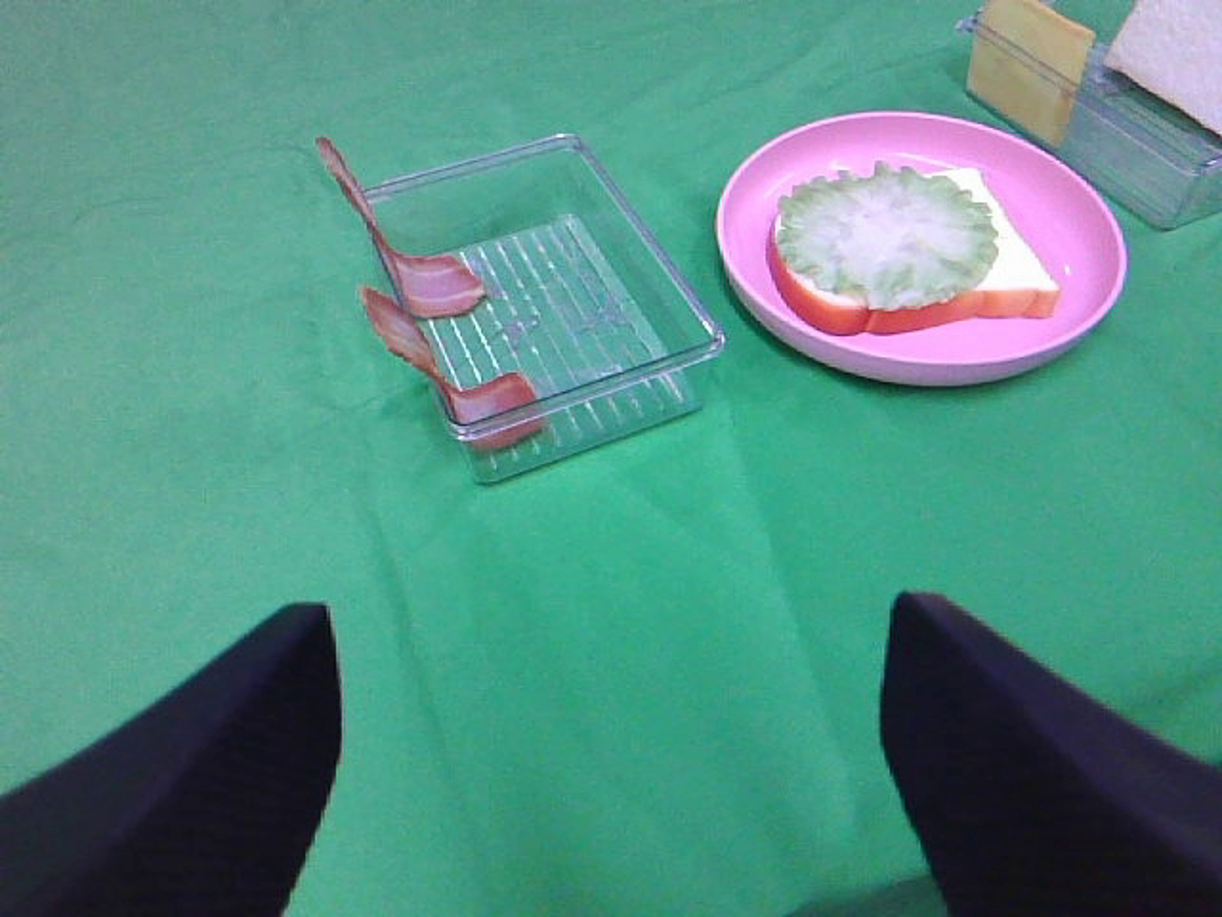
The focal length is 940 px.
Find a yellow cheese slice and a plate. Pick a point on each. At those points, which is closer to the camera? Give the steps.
Yellow cheese slice: pixel (1033, 94), depth ≈ 59.1 cm
Plate: pixel (1054, 209), depth ≈ 53.3 cm
Comparison: 53.3 < 59.1
Closer: plate
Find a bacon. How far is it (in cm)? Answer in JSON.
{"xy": [440, 287], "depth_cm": 52.9}
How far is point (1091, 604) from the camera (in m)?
0.394
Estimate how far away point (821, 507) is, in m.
0.429
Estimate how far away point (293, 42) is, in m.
0.724
